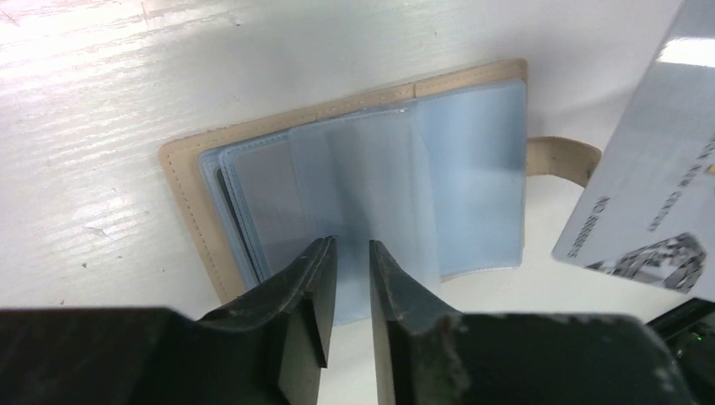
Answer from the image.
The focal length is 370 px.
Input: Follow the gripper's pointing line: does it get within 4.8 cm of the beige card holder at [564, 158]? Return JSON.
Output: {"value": false}
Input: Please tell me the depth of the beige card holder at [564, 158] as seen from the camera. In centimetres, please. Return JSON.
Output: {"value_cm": 17.6}
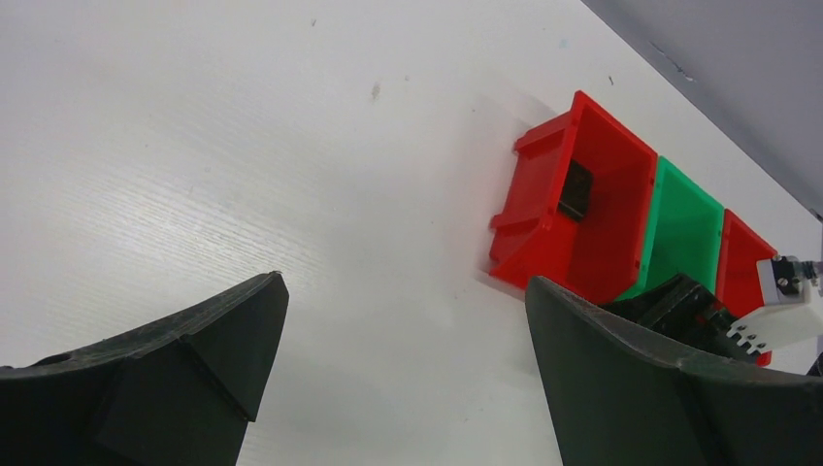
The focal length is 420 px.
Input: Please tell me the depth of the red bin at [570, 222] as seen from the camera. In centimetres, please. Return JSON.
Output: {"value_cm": 45.7}
